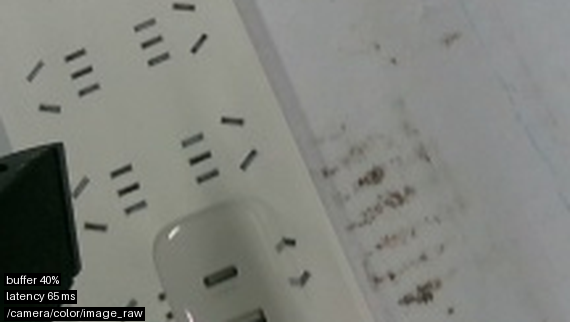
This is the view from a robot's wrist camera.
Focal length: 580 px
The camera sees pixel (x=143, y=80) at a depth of 18.7cm.
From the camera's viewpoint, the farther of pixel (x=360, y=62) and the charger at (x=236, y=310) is pixel (x=360, y=62).
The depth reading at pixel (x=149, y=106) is 18.7cm.
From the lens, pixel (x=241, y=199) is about 18.4cm away.
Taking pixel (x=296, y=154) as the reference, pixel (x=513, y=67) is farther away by 3.0cm.
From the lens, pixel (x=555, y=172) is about 21.2cm away.
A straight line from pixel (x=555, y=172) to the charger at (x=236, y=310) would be 12.6cm long.
